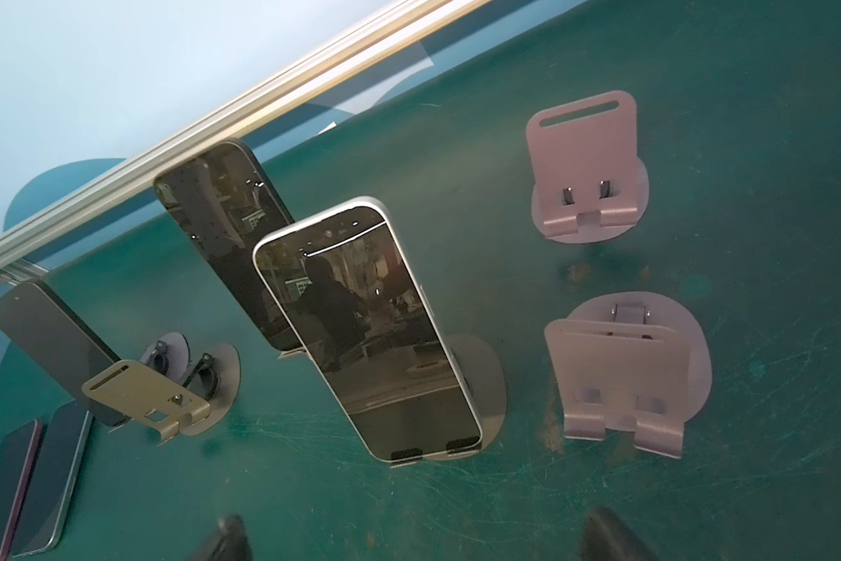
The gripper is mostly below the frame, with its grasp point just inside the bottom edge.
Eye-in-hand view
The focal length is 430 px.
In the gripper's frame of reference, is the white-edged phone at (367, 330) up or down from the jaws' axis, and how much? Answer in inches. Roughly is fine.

1 in down

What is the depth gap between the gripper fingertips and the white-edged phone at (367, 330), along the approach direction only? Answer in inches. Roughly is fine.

5 in

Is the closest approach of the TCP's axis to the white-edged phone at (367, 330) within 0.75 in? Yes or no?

No

